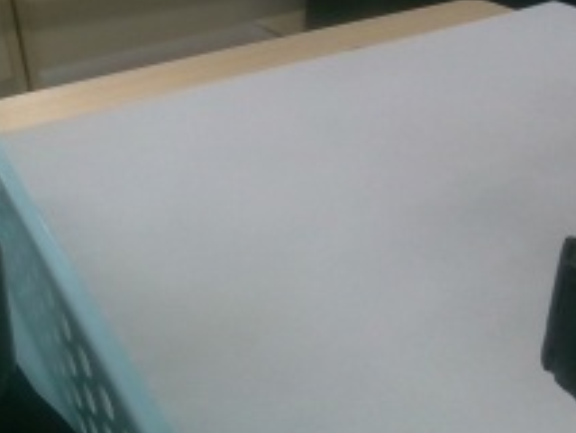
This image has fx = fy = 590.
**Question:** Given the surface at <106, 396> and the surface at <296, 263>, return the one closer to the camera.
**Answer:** the surface at <106, 396>

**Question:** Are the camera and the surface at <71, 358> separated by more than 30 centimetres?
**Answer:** no

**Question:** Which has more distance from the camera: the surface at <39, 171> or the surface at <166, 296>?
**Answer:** the surface at <39, 171>

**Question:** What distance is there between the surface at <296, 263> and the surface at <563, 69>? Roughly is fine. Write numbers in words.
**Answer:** thirty-five centimetres

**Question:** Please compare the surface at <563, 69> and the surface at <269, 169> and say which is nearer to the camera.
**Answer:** the surface at <269, 169>

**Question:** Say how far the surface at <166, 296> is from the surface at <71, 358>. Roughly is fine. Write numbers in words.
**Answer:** ten centimetres

